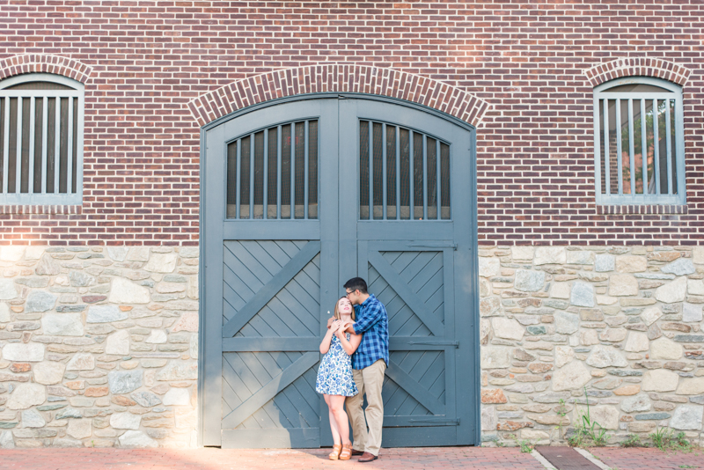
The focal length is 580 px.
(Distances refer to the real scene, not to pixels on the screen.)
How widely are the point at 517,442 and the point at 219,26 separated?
570 cm

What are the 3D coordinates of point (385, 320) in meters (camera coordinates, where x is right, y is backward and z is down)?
(0.34, -5.95, 0.87)

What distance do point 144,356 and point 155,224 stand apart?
144 cm

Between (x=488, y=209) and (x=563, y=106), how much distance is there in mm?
1482

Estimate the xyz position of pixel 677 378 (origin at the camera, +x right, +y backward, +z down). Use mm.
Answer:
(3585, -6449, 1586)

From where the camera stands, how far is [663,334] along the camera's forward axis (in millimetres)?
6492

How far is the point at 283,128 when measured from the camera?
6.73m

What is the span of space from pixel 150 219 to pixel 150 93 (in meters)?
1.43

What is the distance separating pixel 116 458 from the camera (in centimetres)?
588

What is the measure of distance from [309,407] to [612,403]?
10.9 feet

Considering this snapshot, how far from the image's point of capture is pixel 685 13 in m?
6.86

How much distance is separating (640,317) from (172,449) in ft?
17.4

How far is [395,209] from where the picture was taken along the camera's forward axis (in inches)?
265

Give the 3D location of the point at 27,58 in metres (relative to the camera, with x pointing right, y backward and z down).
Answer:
(-3.63, -6.55, -1.98)

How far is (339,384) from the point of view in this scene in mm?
5758

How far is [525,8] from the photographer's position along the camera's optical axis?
6809 mm

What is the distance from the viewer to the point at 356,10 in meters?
6.74

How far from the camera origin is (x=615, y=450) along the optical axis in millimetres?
6277
